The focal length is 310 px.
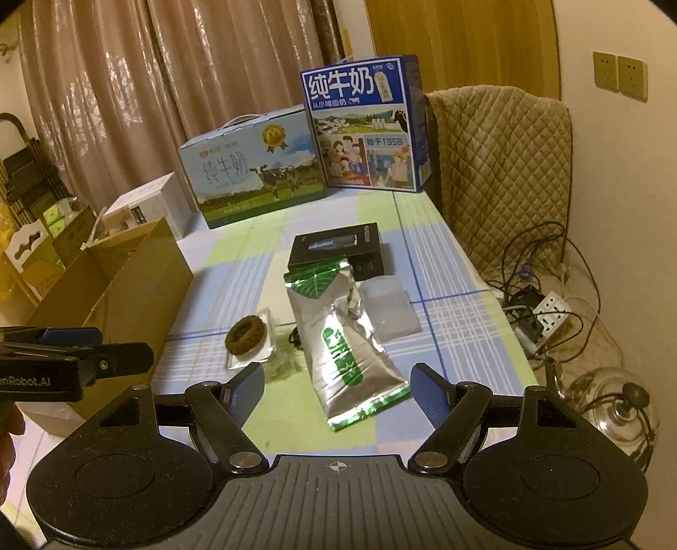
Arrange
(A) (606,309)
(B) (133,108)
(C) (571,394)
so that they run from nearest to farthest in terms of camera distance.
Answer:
(C) (571,394)
(A) (606,309)
(B) (133,108)

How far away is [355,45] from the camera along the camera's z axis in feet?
2.343

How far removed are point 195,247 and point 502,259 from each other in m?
0.764

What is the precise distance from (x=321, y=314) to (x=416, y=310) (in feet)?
0.396

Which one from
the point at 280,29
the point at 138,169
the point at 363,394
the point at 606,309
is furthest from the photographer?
the point at 138,169

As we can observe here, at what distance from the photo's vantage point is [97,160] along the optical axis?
4.325 feet

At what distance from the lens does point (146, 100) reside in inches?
46.48

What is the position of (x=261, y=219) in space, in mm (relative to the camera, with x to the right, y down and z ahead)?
(-160, -155, 643)

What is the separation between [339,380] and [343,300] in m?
0.091

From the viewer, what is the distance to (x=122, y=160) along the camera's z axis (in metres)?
1.363

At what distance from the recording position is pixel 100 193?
4.729 feet

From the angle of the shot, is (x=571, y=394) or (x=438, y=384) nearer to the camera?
(x=438, y=384)

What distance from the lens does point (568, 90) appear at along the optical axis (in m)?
0.522

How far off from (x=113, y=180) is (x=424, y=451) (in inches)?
78.57

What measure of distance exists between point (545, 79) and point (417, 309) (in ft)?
2.414

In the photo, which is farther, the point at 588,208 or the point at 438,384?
the point at 588,208

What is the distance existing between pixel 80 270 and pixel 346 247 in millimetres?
491

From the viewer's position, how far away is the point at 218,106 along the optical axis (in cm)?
126.4

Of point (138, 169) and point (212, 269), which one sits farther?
point (138, 169)

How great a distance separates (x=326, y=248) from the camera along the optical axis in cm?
42.9

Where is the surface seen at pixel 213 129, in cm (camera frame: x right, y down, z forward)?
(-62.6, -82.8, 135.8)

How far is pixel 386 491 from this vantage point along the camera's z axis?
0.160 feet

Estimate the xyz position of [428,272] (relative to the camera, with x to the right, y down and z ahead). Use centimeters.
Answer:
(12.4, -2.9, 42.1)
